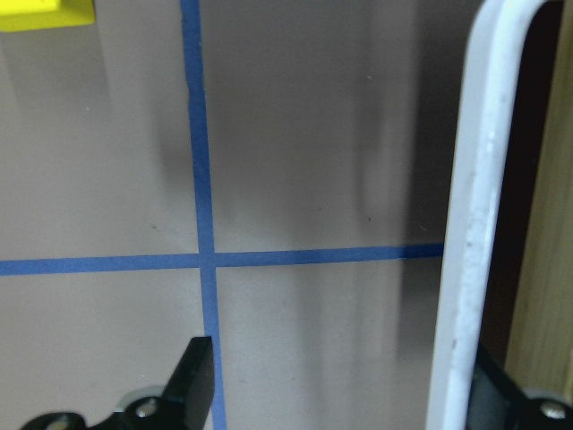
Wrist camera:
Pointing the fingers straight at the white bent bar calls for a shift of 5.0 cm to the right and 10.0 cm up.
The horizontal offset in the image from the tool tip to the yellow block is 13.2 cm to the left.
Depth-wise, along the approach, the yellow block lies in front of the fingers by 4.5 cm.
